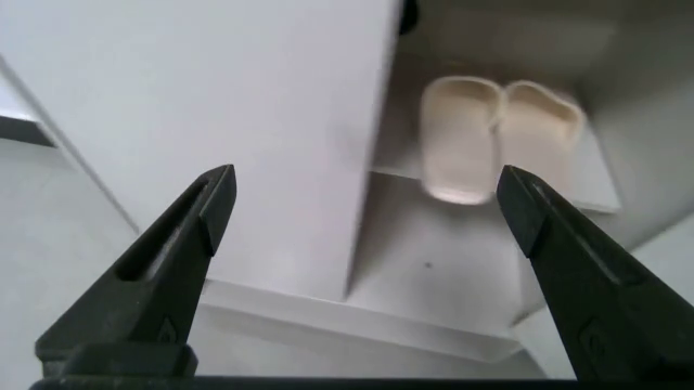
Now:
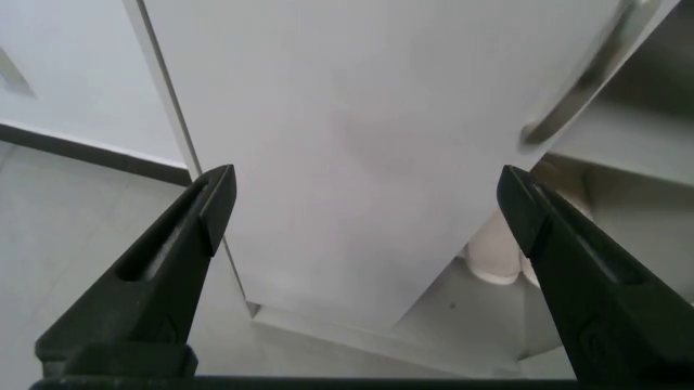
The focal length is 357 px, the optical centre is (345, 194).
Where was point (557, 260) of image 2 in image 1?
on the gripper
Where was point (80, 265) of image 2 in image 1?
[21, 260]
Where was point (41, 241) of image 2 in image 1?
out of view
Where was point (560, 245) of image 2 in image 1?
on the gripper
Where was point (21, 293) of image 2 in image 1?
out of view
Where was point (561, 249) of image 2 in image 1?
on the gripper
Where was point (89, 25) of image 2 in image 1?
out of view
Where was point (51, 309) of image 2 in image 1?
out of view
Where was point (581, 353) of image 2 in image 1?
on the gripper
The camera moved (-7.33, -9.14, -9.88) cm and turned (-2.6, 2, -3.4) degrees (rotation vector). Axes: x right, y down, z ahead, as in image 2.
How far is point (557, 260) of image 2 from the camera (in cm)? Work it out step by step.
Match in image 1: it moves with the camera, so can't triangulate
Estimated depth ≈ 9.5 cm
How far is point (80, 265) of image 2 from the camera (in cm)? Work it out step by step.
Match in image 1: (21, 260)
Lens distortion: small
Corrected for the turn = (21, 260) rotated by (2.6, -2, 3.4) degrees = (-3, 225)
Disparity in x = -3 - 80 = -83 px
Pixels from centre = -3 - 345 = -348 px
Depth = (focal length × move right - pixels from centre × move ahead) / disparity = (357 × (-7.33) - (-348) × (-9.88)) / (-83) = (-2616.81 - 3438.24) / (-83) = -6055.05 / (-83) = 73.0 cm
